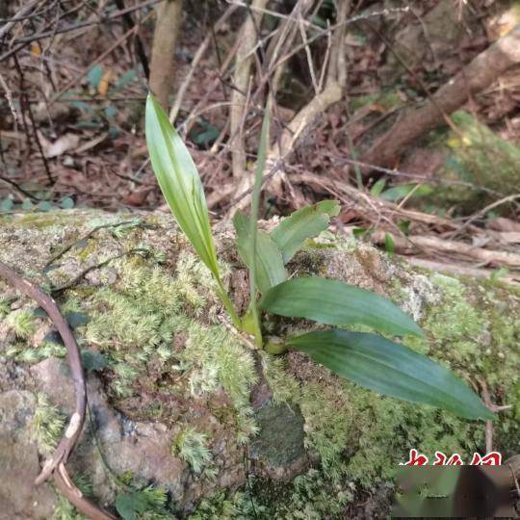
Q1. What's the minimum gripper opening that fits around the narrow pointed leaf @ (391, 371)? (in cm) A rough figure will do.
A1. approximately 3 cm

Q2. The plant stem @ (228, 305) — how long is it? (in cm) A rough figure will do.
A2. approximately 4 cm

Q3. Sanity check: how long is the narrow pointed leaf @ (391, 371) really? (in cm) A rough figure will do.
A3. approximately 13 cm

